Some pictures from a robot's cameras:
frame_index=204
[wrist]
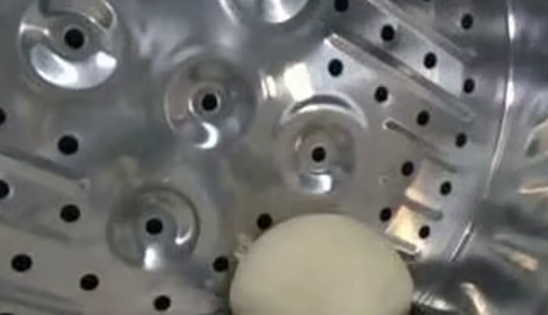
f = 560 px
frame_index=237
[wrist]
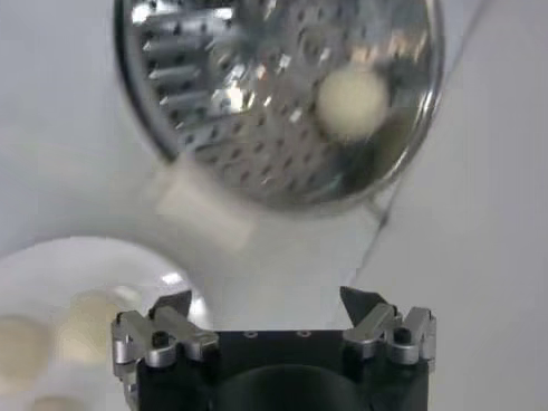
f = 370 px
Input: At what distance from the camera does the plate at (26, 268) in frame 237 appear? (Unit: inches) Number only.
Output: 14.8
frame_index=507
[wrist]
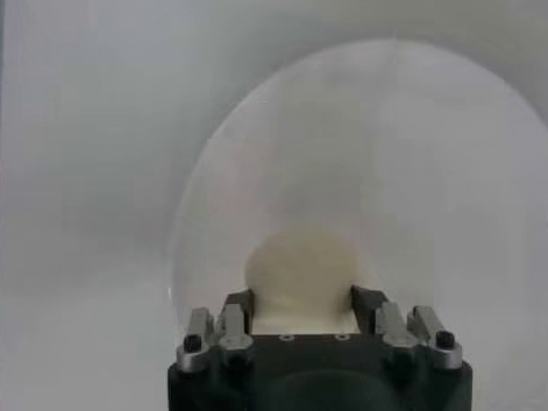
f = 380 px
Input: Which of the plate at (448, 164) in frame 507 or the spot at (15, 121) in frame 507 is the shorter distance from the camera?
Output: spot at (15, 121) in frame 507
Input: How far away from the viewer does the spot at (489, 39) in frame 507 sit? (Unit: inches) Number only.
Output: 11.5
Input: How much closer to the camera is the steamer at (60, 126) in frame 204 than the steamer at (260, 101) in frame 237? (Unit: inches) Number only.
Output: 6.2
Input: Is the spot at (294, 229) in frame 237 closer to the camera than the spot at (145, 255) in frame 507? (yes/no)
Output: No.
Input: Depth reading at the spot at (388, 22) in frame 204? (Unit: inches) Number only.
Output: 9.3
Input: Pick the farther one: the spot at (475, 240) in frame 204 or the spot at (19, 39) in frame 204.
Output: spot at (475, 240) in frame 204
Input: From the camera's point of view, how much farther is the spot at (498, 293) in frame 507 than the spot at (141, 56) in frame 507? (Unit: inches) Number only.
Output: 1.7
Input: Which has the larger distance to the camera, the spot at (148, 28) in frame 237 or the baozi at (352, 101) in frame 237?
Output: baozi at (352, 101) in frame 237
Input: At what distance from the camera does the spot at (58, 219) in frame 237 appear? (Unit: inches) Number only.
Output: 15.9
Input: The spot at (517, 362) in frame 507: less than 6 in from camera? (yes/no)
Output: No.
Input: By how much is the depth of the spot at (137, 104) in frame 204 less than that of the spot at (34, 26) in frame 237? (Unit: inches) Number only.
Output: 7.1
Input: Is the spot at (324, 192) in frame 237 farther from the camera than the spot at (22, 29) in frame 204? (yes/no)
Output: Yes.
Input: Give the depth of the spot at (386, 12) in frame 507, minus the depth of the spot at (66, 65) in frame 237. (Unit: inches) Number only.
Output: -4.8
